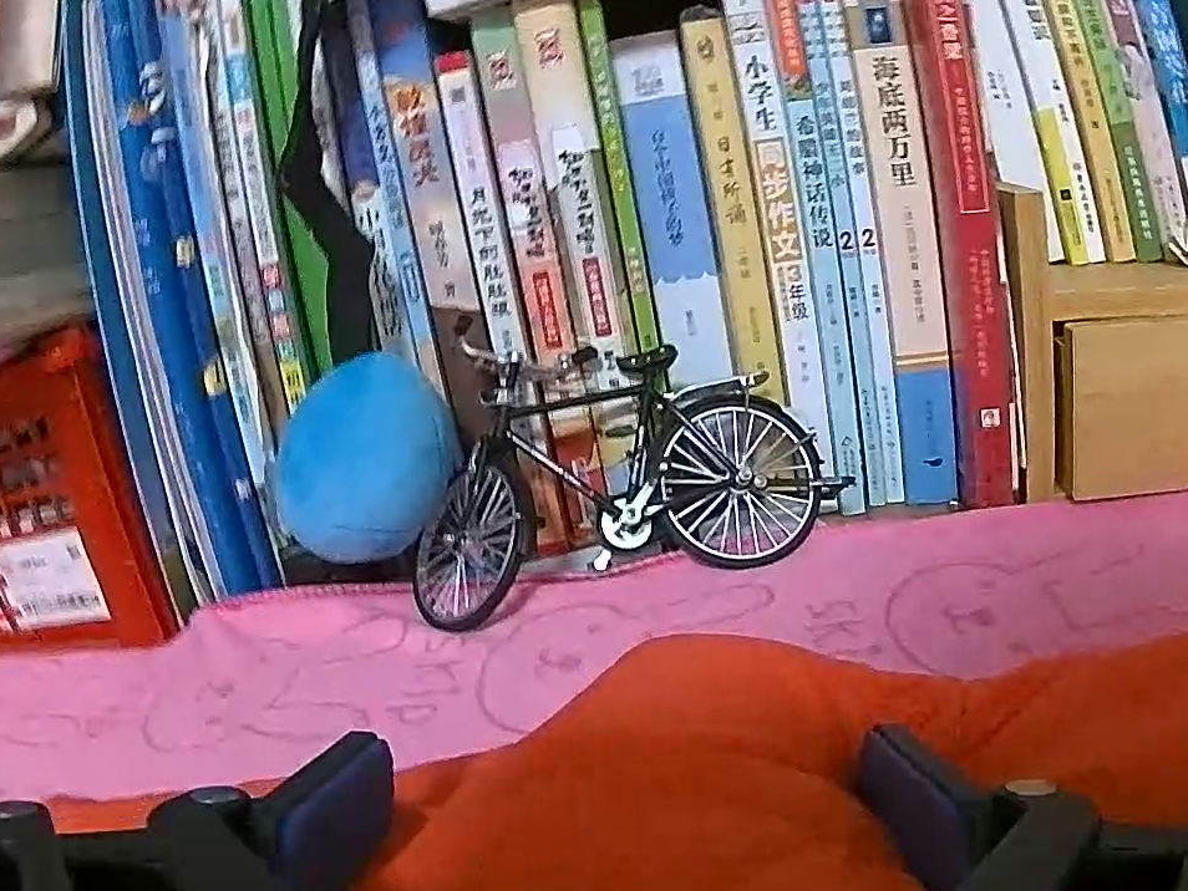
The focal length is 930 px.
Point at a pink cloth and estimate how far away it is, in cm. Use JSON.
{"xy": [960, 594], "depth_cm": 29.6}
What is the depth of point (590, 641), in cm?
31.0
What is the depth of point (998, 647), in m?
0.27
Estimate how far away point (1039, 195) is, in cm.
29.6
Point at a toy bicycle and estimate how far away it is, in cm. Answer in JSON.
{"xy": [726, 477], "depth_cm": 34.9}
